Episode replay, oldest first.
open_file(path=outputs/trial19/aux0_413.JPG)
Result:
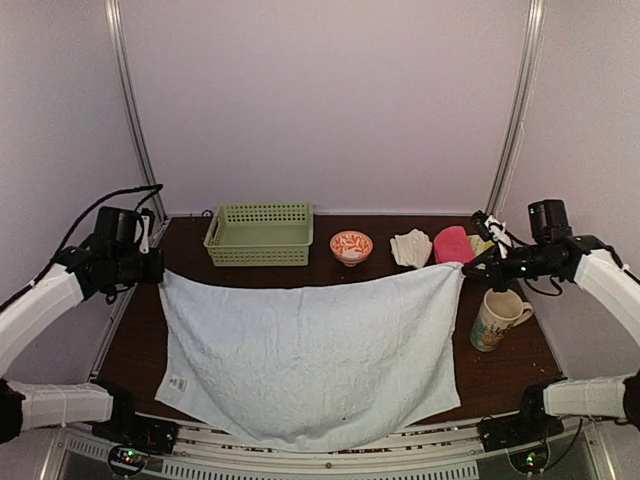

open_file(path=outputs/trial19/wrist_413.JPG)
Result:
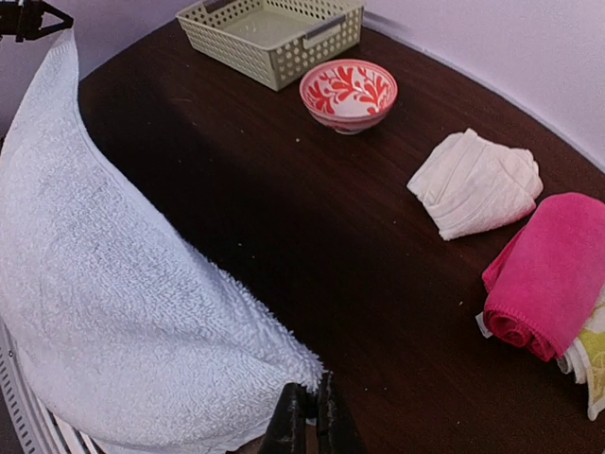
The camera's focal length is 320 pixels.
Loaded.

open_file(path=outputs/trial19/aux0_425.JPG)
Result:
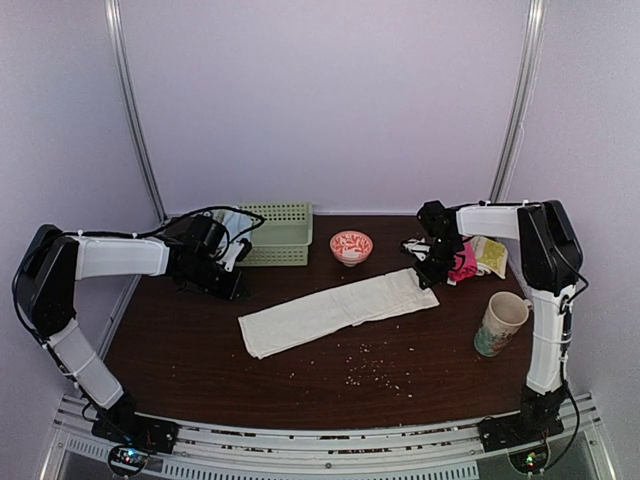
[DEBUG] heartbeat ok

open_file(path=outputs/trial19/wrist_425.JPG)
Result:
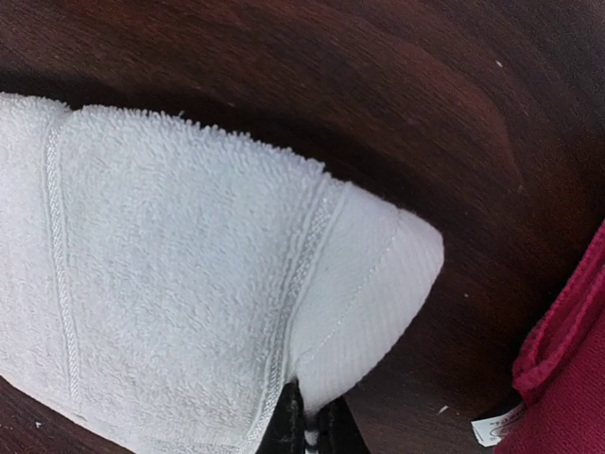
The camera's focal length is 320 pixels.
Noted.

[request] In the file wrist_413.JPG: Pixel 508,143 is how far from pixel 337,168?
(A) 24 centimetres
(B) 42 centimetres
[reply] (A)
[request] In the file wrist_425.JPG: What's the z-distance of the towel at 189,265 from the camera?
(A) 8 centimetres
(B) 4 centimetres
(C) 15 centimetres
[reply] (A)
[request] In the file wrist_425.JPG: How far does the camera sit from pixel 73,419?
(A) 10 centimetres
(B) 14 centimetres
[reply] (A)
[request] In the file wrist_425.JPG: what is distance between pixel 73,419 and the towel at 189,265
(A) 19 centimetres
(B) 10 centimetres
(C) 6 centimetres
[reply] (B)
